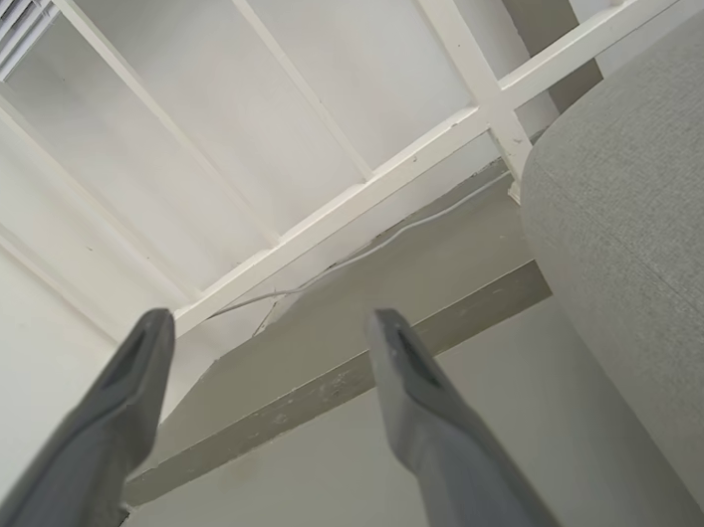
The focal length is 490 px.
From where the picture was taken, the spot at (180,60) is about 89.7 cm away.
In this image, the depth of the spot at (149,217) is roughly 99.6 cm.
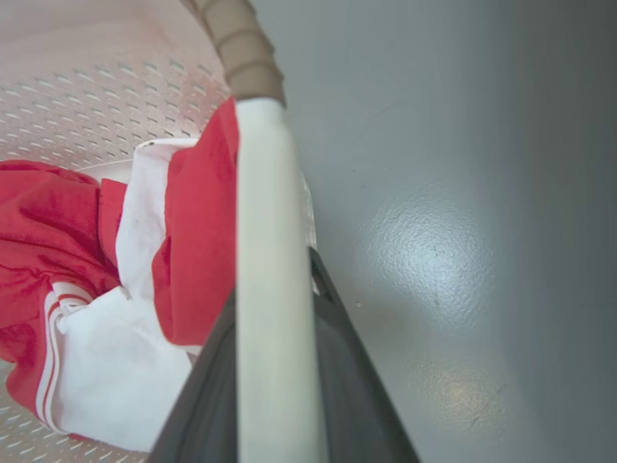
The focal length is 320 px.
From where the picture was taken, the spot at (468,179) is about 19.2 cm away.
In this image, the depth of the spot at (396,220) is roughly 19.8 cm.
